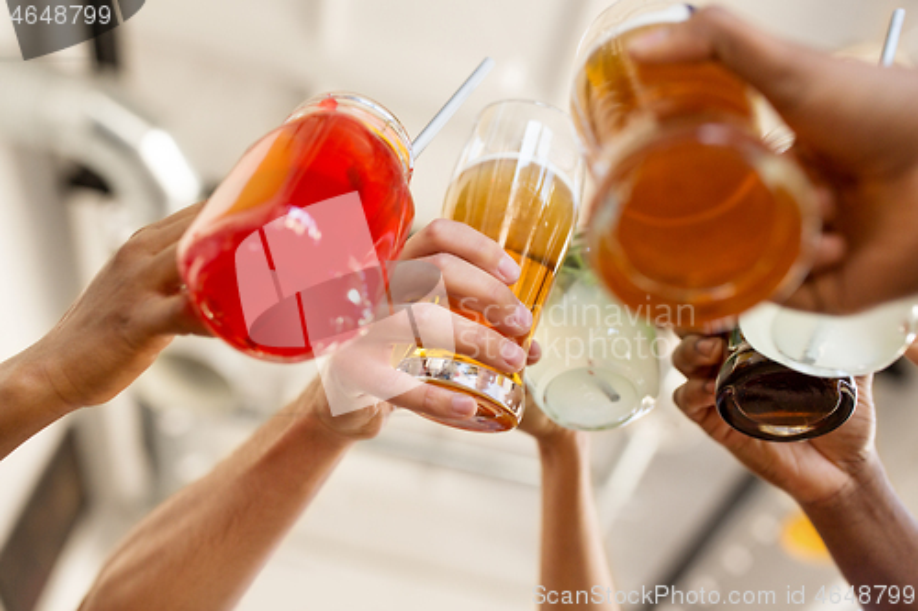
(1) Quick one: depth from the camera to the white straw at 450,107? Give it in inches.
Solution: Around 15.5 in.
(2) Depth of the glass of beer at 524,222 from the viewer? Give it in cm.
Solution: Roughly 41.0 cm.
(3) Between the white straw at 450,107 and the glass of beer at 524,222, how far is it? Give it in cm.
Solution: Roughly 6.2 cm in a straight line.
